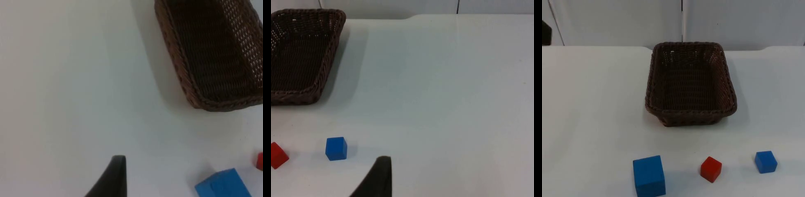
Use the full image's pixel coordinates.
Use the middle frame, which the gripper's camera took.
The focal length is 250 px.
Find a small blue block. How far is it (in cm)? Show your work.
Location: (336, 148)
Edges: (335, 137), (337, 160)
Apparent span = √((337 − 335)² + (160 − 137)²) = 23 px
Real span ≈ 3.9 cm
Depth = focal length × real span ÷ apparent span = 250 × 3.9 ÷ 23 = 42.4 cm
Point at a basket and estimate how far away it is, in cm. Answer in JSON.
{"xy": [328, 54], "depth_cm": 53.5}
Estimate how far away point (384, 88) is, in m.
0.54
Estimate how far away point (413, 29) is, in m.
0.68
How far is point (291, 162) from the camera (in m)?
0.44
